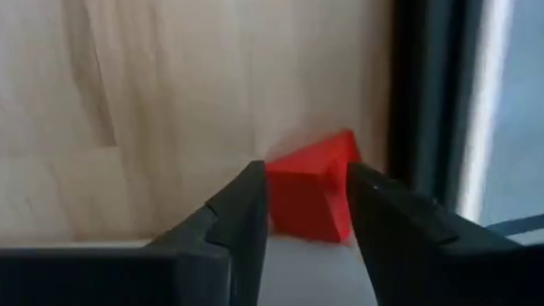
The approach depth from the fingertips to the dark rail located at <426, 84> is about 1.7 cm.
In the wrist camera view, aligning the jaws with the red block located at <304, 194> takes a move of 0.2 cm to the left and 0.8 cm down.
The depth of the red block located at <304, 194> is 11.4 cm.
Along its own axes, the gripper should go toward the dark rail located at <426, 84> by 4.0 cm to the right and 2.6 cm up.
